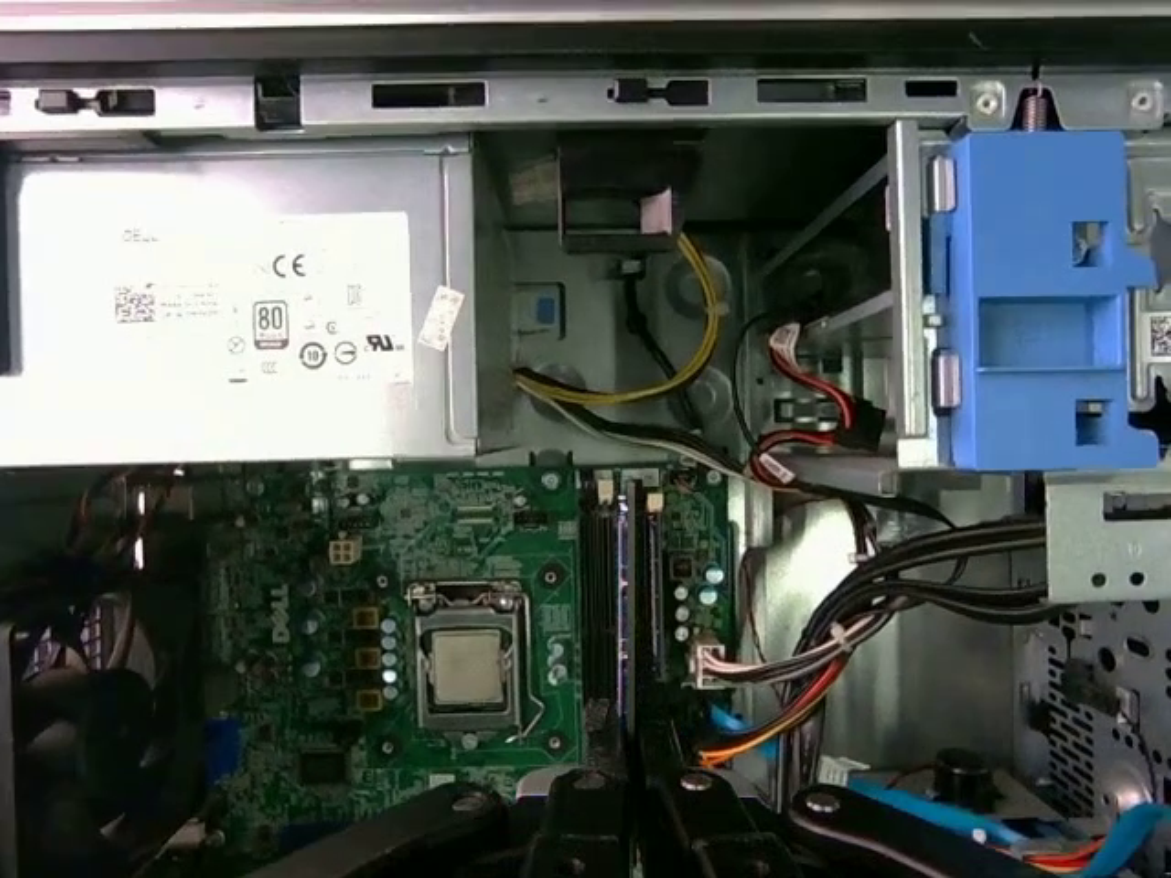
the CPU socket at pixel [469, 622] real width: 4.7 centimeters
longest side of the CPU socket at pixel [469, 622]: 6.6 centimeters
